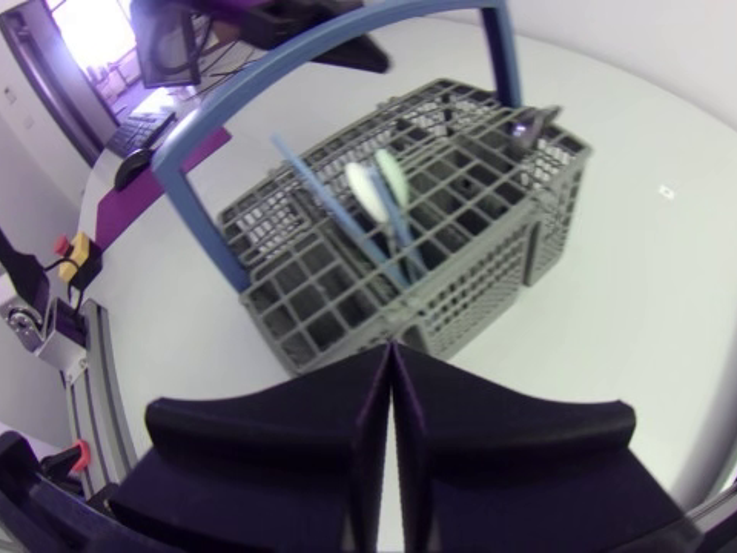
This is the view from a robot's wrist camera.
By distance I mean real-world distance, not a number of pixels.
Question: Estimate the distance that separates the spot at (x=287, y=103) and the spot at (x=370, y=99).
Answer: ~17.2cm.

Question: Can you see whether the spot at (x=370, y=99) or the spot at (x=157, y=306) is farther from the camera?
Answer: The spot at (x=370, y=99).

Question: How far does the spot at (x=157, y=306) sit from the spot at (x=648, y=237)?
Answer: ~55.1cm.

